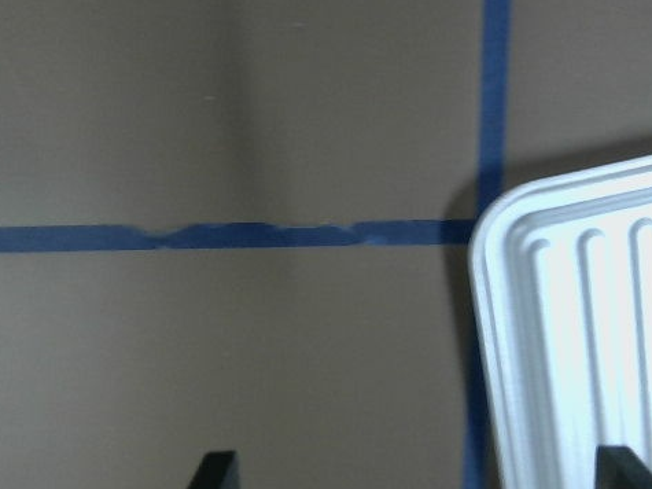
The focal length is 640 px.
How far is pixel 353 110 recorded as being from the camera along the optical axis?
0.23m

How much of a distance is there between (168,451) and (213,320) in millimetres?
61

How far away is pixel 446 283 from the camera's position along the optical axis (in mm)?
247

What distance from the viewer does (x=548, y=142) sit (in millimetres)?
231

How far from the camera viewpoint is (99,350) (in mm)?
257

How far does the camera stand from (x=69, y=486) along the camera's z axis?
0.28m

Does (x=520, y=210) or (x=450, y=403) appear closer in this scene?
(x=520, y=210)

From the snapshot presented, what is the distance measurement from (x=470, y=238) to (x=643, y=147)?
2.85 inches

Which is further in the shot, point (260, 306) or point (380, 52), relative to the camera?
point (260, 306)

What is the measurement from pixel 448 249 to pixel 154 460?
0.490ft

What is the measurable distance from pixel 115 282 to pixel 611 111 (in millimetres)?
196

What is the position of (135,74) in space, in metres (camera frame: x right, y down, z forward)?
(-0.067, -0.060, 0.229)

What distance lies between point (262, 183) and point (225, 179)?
0.54 inches

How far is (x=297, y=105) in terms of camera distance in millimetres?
230

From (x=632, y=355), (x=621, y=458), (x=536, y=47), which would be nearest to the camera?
(x=621, y=458)

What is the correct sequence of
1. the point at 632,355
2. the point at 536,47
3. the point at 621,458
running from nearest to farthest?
1. the point at 621,458
2. the point at 536,47
3. the point at 632,355

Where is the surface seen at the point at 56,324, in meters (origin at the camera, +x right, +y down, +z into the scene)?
(-0.104, 0.031, 0.255)

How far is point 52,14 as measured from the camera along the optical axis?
0.734 feet

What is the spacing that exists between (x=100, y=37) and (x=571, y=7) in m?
0.17

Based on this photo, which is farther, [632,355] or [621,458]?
[632,355]

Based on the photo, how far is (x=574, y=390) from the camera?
256 mm

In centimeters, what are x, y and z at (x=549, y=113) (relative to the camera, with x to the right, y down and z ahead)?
(8.2, -4.8, 22.8)

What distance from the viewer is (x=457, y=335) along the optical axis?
0.25 metres
